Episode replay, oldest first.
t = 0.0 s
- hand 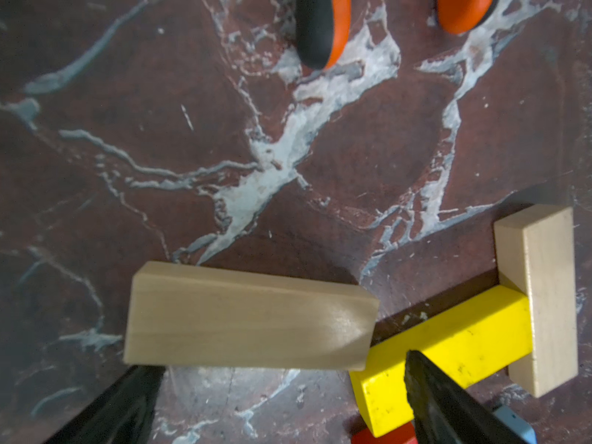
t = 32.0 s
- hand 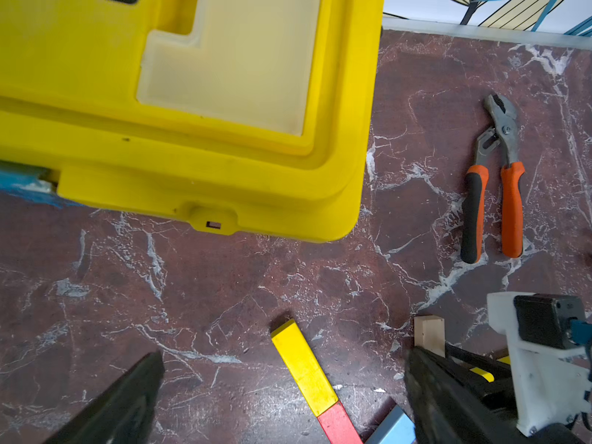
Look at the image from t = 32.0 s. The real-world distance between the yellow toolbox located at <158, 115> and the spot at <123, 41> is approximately 0.03 m.
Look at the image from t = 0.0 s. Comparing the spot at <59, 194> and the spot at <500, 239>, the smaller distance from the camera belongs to the spot at <59, 194>.
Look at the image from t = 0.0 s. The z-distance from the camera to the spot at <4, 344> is 0.08 m.
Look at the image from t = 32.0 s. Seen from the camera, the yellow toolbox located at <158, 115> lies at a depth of 0.10 m.
